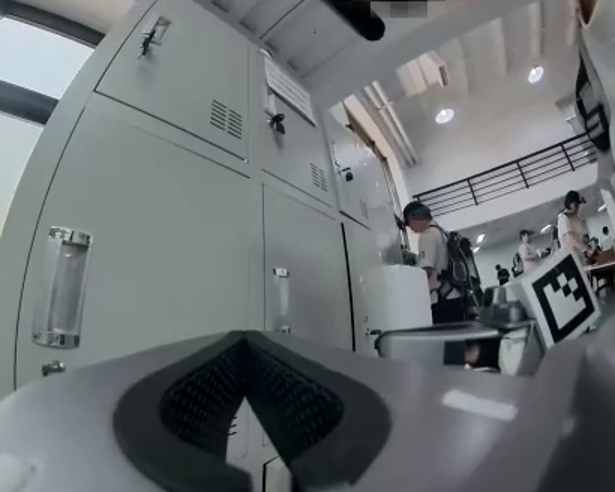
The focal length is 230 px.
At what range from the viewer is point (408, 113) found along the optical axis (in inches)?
213.22

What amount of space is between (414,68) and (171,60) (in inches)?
233.51

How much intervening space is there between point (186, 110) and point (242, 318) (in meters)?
0.314

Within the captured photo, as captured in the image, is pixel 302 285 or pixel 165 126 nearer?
pixel 165 126

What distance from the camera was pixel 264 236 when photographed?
0.353 metres

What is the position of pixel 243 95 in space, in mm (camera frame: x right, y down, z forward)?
(-117, -308, 388)

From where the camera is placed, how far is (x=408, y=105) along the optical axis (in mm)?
5178

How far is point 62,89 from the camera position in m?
0.510

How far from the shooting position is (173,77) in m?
0.251

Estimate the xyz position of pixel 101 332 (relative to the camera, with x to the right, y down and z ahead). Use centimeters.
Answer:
(-17.8, 8.5, 14.5)

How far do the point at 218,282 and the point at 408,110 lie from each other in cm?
675.4

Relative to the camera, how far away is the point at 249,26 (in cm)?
114.1

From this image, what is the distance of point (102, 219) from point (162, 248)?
7.0 centimetres

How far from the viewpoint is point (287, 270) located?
382 millimetres

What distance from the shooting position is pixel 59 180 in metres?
0.124

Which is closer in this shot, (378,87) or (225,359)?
(225,359)

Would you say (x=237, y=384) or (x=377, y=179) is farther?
(x=377, y=179)

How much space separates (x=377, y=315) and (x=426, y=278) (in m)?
0.623

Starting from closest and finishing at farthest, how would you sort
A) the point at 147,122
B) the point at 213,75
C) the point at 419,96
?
1. the point at 147,122
2. the point at 213,75
3. the point at 419,96

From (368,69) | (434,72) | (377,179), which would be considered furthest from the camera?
(434,72)

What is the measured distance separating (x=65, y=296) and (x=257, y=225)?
0.871ft

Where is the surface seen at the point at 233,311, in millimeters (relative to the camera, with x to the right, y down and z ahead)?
(-92, 86, 276)

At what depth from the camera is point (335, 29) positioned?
4.227 ft
